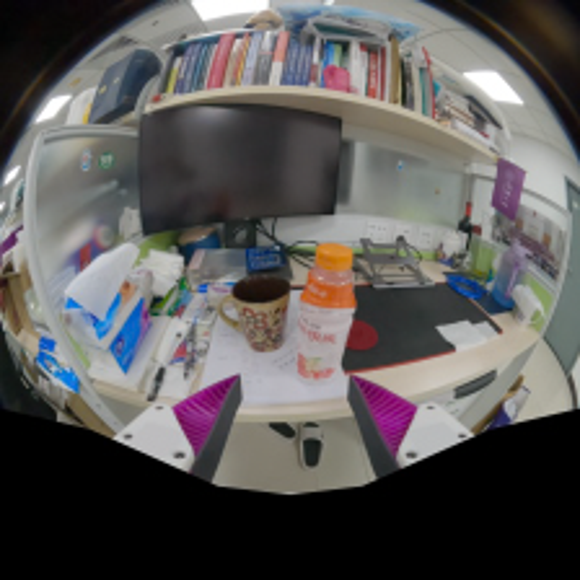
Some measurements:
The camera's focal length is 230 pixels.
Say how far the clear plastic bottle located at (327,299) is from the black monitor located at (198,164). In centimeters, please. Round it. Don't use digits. forty-six centimetres
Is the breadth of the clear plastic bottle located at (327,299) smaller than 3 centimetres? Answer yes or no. no
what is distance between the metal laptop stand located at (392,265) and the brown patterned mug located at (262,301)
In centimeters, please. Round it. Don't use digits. fifty-five centimetres
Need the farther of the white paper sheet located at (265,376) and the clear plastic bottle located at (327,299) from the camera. the white paper sheet
